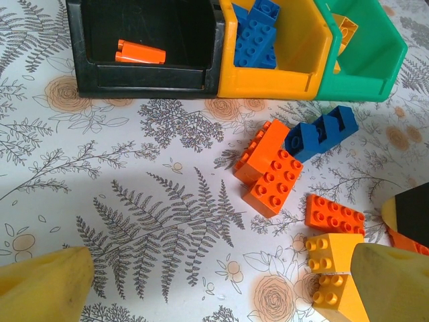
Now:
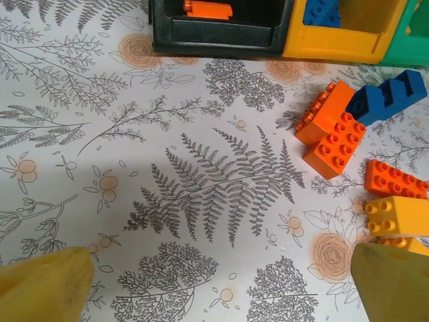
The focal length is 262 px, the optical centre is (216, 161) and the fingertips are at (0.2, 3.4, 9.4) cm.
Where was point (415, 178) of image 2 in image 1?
[352, 210]
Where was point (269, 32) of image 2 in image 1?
[201, 75]
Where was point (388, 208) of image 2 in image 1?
[325, 245]
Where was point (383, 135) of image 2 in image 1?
[322, 168]
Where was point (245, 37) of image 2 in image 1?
[177, 80]
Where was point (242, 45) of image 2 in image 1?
[175, 87]
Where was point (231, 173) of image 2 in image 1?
[166, 219]
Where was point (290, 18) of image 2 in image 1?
[221, 61]
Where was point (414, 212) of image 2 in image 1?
[347, 249]
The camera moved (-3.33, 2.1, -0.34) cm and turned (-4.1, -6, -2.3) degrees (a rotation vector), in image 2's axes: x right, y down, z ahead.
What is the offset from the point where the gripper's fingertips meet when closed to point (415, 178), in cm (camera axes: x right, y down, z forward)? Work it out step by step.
Same point in image 1: (352, 210)
Lens distortion: small
With the camera's turn undone = (352, 210) rotated by (4.1, 6, 2.3) degrees = (385, 199)
Disparity in x = 385 - 415 = -30 px
Pixels from centre = 385 - 216 = 169 px
Depth = (focal length · move right - pixels from centre · move ahead) / disparity = (262 · (-3.33) - 169 · (-0.34)) / (-30) = (-872.46 - (-57.46)) / (-30) = -815 / (-30) = 27.2 cm
Right of the camera ≈ 21.0 cm
Down from the camera ≈ 1.8 cm
Offset = (right, down, depth) - fingertips = (21.0, 1.8, 27.2) - (0.2, 3.4, 9.4) = (20.8, -1.6, 17.8) cm
Would closing now pinch that exact spot? no
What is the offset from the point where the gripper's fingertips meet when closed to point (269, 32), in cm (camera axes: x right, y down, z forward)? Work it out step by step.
Same point in image 1: (201, 75)
Lens distortion: small
With the camera's turn undone = (201, 75) rotated by (4.1, 6, 2.3) degrees = (232, 54)
Disparity in x = 232 - 269 = -37 px
Pixels from centre = 232 - 216 = 16 px
Depth = (focal length · move right - pixels from centre · move ahead) / disparity = (262 · (-3.33) - 16 · (-0.34)) / (-37) = (-872.46 - (-5.44)) / (-37) = -867.02 / (-37) = 23.4 cm
Right of the camera = (x - centre x) · depth / focal length = (269 - 216) · 23.4 / 262 = 4.7 cm
Down from the camera = (y - centre y) · depth / focal length = (32 - 161) · 23.4 / 262 = -11.5 cm
Offset = (right, down, depth) - fingertips = (4.7, -11.5, 23.4) - (0.2, 3.4, 9.4) = (4.5, -14.9, 14.0) cm
Would closing now pinch that exact spot? no
